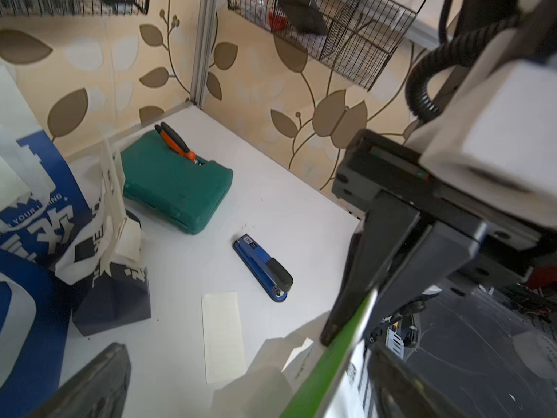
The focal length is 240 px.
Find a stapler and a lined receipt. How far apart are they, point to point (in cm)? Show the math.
Stapler: at (275, 278), depth ≈ 49.3 cm
Lined receipt: at (226, 365), depth ≈ 41.5 cm
Gap across the image ≈ 15.1 cm
Depth gap = 49.3 − 41.5 = 7.8 cm
Straight-line distance = √(gap across the image² + depth gap²) = √(15.1² + 7.8²) = 17.0 cm
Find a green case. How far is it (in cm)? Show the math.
Location: (182, 188)
Opposite edges: (124, 150), (217, 206)
Size in pixels = √((217 − 124)² + (206 − 150)²) = 109 px
Real size ≈ 24.2 cm
Depth = focal length × real size / size in pixels = 240 × 24.2 / 109 = 53.3 cm
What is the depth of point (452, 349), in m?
0.563
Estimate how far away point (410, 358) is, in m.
0.518
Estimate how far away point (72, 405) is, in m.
0.066
